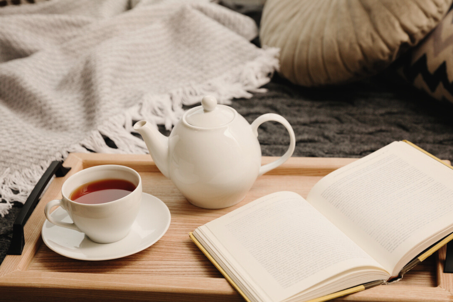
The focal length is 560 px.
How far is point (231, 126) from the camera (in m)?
0.756
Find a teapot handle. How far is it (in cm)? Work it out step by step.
Position in the image: (291, 139)
Edge pixels: (272, 113), (277, 166)
Span in the image = sqrt((277 - 272)^2 + (166 - 113)^2) = 53 px
Physical span ≈ 7.5 cm
Depth = focal length * physical span / span in the image = 560 * 7.5 / 53 = 79.2 cm
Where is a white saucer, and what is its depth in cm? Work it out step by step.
Position in the image: (123, 247)
Edge pixels: (46, 244), (169, 223)
Span in the image = sqrt((169 - 46)^2 + (244 - 223)^2) = 125 px
Physical span ≈ 16.5 cm
Depth = focal length * physical span / span in the image = 560 * 16.5 / 125 = 73.9 cm
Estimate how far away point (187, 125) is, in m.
0.755
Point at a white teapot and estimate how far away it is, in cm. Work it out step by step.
Position in the image: (212, 152)
Edge pixels: (150, 151), (290, 156)
Span in the image = sqrt((290 - 150)^2 + (156 - 151)^2) = 140 px
Physical span ≈ 19.1 cm
Depth = focal length * physical span / span in the image = 560 * 19.1 / 140 = 76.4 cm
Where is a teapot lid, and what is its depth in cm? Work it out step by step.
Position in the image: (210, 114)
Edge pixels: (185, 116), (233, 112)
Span in the image = sqrt((233 - 185)^2 + (116 - 112)^2) = 48 px
Physical span ≈ 6.5 cm
Depth = focal length * physical span / span in the image = 560 * 6.5 / 48 = 75.8 cm
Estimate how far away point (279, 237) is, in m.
0.701
